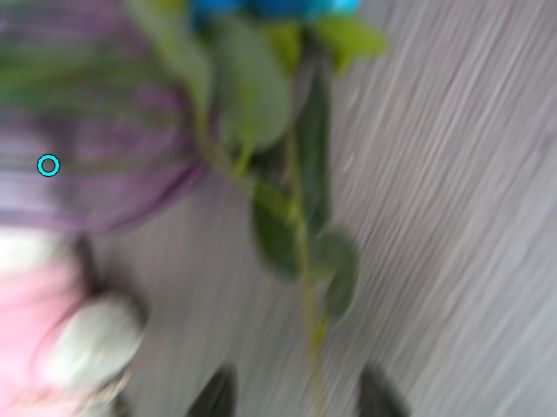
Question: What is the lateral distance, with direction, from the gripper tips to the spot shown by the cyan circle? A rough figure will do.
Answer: Left 76 mm.

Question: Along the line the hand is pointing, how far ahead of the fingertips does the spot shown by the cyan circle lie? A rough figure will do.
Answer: Around 26 mm.

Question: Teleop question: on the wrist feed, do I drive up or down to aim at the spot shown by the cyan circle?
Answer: Up.

